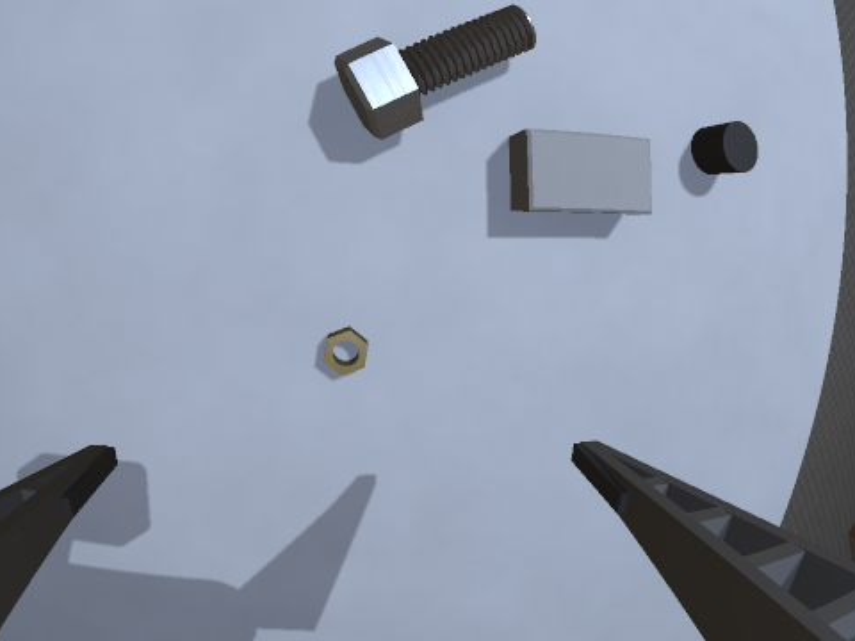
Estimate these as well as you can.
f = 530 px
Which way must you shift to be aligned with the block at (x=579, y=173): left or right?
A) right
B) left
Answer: A
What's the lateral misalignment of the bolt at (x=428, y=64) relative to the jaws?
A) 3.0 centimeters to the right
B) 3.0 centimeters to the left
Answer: A
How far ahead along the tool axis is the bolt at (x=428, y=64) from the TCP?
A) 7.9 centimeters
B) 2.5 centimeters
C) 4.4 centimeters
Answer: A
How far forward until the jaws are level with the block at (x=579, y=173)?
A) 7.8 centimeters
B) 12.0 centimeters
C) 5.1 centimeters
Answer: A
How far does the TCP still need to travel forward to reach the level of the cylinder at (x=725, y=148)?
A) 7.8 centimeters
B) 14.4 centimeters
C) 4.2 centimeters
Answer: A
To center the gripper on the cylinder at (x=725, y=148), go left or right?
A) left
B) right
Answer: B
